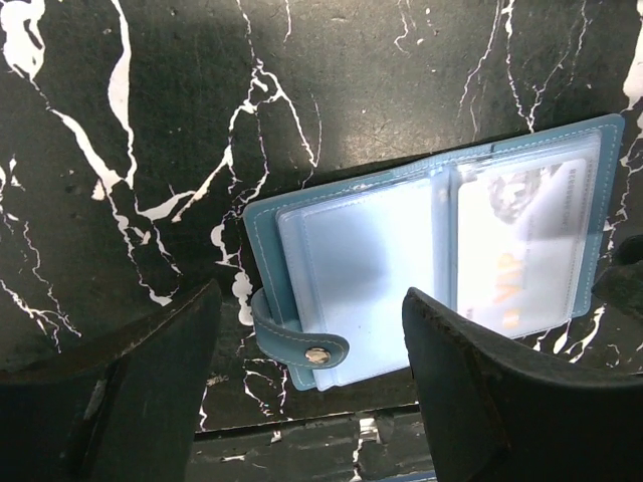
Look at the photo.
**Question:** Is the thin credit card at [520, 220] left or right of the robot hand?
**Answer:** Right for the thin credit card at [520, 220].

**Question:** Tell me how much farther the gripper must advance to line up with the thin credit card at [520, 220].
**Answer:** About 1.2 inches.

